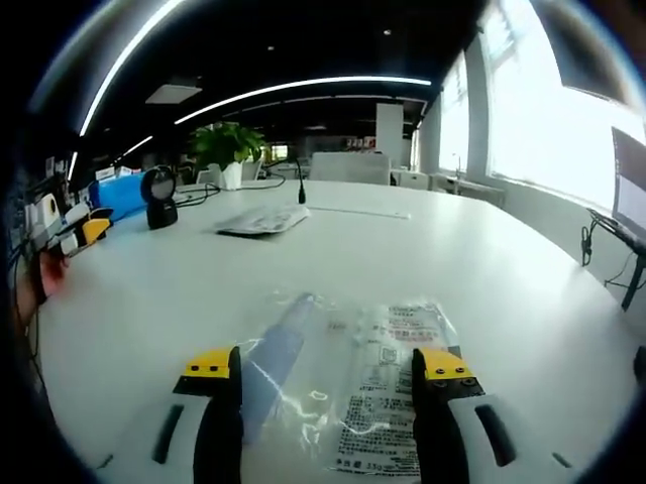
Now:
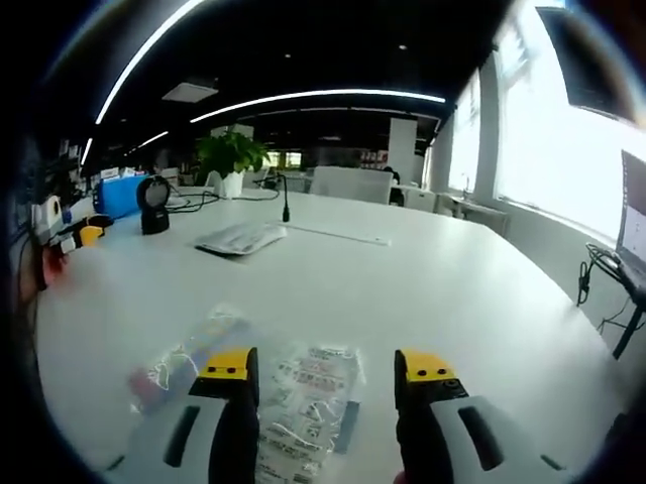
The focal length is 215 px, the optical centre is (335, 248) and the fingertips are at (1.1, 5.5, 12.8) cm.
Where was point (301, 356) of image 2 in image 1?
[387, 316]
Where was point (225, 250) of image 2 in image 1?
[254, 230]
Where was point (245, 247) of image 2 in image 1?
[276, 226]
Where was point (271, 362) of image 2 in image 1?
[360, 325]
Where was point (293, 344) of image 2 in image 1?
[374, 306]
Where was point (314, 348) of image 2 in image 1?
[395, 306]
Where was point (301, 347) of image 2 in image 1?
[382, 308]
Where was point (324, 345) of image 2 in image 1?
[403, 303]
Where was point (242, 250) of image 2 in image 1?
[273, 229]
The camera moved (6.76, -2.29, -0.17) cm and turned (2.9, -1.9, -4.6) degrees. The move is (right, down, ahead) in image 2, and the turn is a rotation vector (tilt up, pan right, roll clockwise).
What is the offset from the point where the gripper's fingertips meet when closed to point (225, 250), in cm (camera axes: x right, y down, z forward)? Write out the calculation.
In image 1: (254, 230)
Lens distortion: too large to triangulate
Estimated depth ≈ 30.8 cm
Right of the camera ≈ -17.5 cm
Down from the camera ≈ 0.3 cm
From the fingertips = (right, down, depth) - fingertips = (-17.5, 0.3, 30.8) - (1.1, 5.5, 12.8) = (-18.6, -5.2, 18.0) cm
Between the fingers? no
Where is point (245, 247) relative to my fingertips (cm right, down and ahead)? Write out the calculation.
In image 1: (276, 226)
Lens distortion: too large to triangulate
Estimated depth ≈ 32.4 cm
Right of the camera ≈ -14.5 cm
Down from the camera ≈ -0.2 cm
From the fingertips = (right, down, depth) - fingertips = (-14.5, -0.2, 32.4) - (1.1, 5.5, 12.8) = (-15.6, -5.7, 19.6) cm
Between the fingers? no
